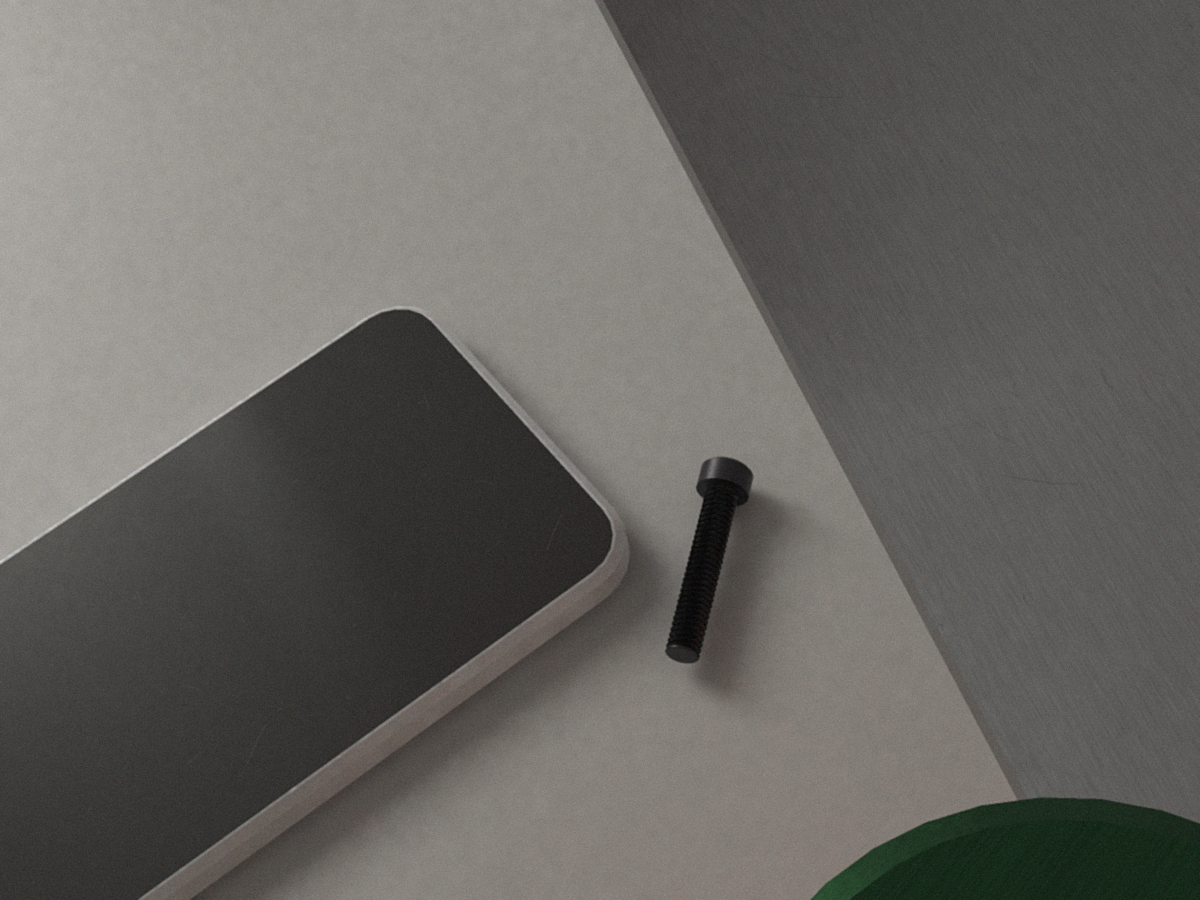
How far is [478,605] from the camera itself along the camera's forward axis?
0.35 meters

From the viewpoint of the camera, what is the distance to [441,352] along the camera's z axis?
1.260 feet

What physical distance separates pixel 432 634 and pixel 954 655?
3.482 feet

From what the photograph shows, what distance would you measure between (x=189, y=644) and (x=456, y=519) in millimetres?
50

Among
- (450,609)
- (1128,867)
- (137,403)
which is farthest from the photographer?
(137,403)

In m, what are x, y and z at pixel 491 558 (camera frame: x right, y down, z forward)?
(-0.019, 0.019, 0.358)

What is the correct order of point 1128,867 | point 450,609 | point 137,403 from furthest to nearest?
1. point 137,403
2. point 450,609
3. point 1128,867

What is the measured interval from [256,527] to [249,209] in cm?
8.2

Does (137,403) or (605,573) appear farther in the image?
(137,403)

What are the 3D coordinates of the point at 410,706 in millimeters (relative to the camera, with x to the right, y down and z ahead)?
(-31, 42, 345)

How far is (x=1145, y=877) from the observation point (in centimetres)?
19.4

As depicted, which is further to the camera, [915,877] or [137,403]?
[137,403]

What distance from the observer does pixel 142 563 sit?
0.37 m

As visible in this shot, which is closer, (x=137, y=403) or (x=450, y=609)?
(x=450, y=609)

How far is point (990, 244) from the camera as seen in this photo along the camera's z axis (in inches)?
61.14

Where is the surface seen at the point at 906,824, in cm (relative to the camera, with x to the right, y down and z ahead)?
(4.8, 5.9, 32.9)

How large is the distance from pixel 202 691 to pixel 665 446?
92mm

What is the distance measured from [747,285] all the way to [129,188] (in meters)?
0.13

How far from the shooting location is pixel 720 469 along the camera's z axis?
36.0 cm

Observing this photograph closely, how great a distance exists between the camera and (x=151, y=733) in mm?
350

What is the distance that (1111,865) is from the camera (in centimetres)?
19.5

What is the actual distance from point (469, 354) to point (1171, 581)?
1.08 m

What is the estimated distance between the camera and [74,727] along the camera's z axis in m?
0.35
